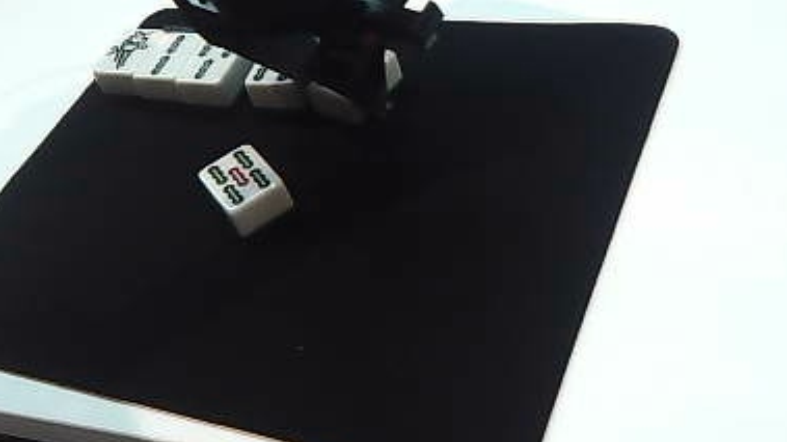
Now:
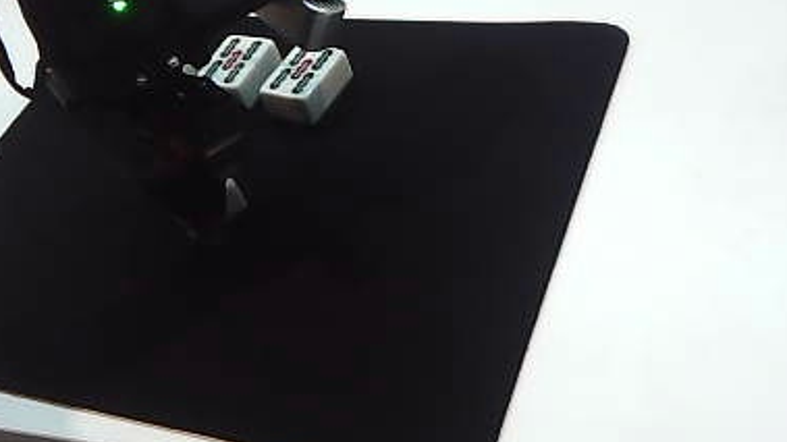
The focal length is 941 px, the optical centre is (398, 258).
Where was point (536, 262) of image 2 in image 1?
[582, 265]
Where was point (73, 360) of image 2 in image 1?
[120, 353]
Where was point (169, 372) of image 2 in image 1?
[214, 367]
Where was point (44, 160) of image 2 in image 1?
[93, 156]
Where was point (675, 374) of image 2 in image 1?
[724, 381]
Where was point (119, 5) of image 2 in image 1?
moved
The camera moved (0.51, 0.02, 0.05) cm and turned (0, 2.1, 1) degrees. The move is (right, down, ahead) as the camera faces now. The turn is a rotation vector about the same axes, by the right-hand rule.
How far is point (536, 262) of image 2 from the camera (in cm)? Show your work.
Same point in image 1: (582, 265)
Lens distortion: small
Without the rotation = (582, 265) rotated by (0, -2.1, -1) degrees = (547, 262)
Disparity in x = 547 - 536 = 11 px
Pixels from centre = 547 - 398 = 149 px
Depth = (focal length * move right - pixels from centre * move ahead) / disparity = (941 * 0.51 - 149 * 0.05) / 11 = (479.91 - 7.45) / 11 = 472.46 / 11 = 43.0 cm
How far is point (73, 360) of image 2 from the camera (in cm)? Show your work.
Same point in image 1: (120, 353)
Lens distortion: small
Without the rotation = (120, 353) rotated by (0, -2.1, -1) degrees = (84, 359)
Disparity in x = 84 - 73 = 11 px
Pixels from centre = 84 - 398 = -314 px
Depth = (focal length * move right - pixels from centre * move ahead) / disparity = (941 * 0.51 - (-314) * 0.05) / 11 = (479.91 - (-15.7)) / 11 = 495.61 / 11 = 45.1 cm
